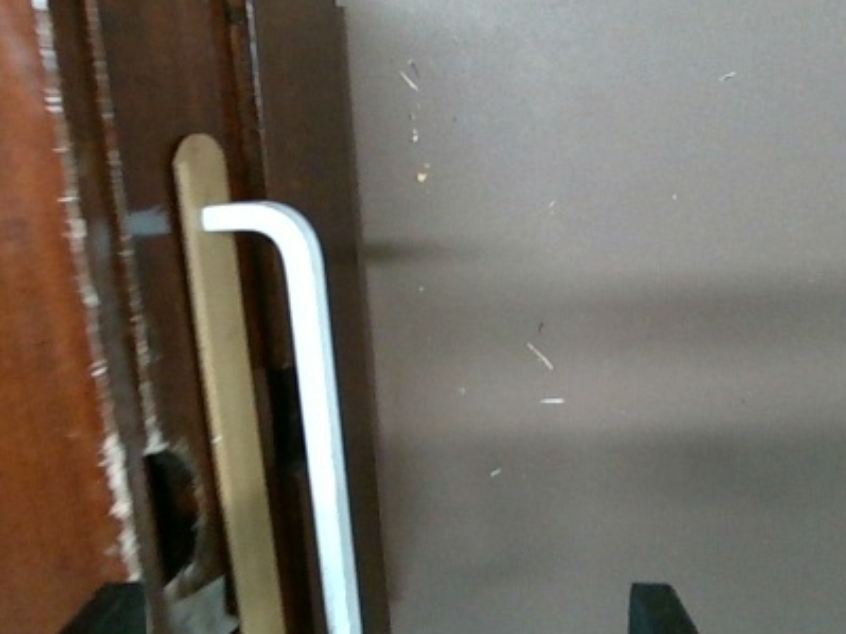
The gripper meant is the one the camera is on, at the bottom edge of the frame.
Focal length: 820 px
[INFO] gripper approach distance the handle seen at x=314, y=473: 8.2cm
